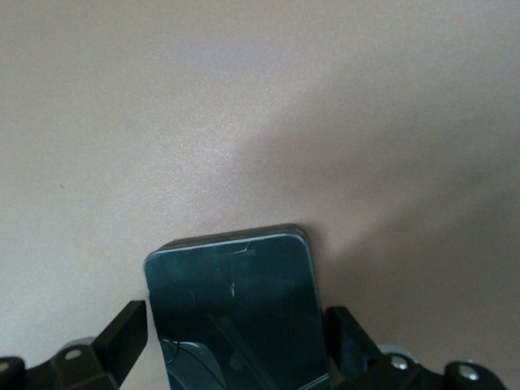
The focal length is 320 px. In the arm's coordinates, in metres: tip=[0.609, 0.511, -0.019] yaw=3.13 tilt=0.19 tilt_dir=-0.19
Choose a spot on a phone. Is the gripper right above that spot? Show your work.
Phone: at (236, 309)
Where the gripper would land: (241, 310)
Error right in the picture ≈ 0.006 m
Error up in the picture ≈ 0.014 m
Picture right, in the arm's axes = (cos(yaw), sin(yaw)) = (cos(3.13), sin(3.13)) = (-1.000, 0.012)
Picture up, in the arm's axes = (-sin(yaw), cos(yaw)) = (-0.012, -1.000)
Move = error right * picture right + error up * picture up = 0.006 * (-1.000, 0.012) + 0.014 * (-0.012, -1.000) = (-0.006, -0.014) m
Goal = tip + move = (0.609, 0.511) + (-0.006, -0.014) = (0.603, 0.497) m
Distance to move = sqrt((-0.006)^2 + (-0.014)^2) = 0.015 m
Lined up (within 0.02 m)? 0.015 < 0.02, so yes
